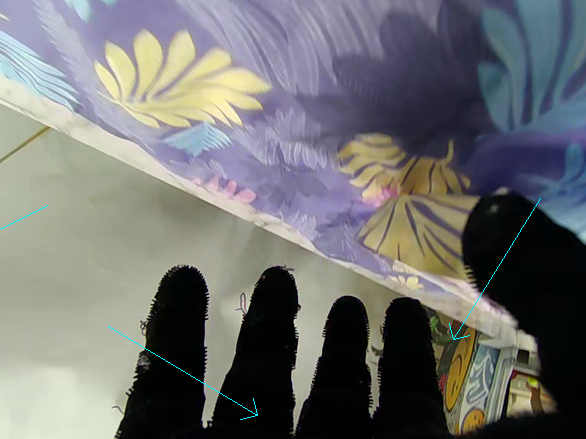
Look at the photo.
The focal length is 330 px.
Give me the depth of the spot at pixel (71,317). ~411 mm
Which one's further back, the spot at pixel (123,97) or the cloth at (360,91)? the spot at pixel (123,97)
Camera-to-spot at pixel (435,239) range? ~142 mm
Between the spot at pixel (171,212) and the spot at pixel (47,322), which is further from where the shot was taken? the spot at pixel (171,212)
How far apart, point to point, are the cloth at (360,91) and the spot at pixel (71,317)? ~435 mm
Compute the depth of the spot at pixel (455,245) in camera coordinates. ~135 mm
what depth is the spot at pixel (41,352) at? ~389 mm
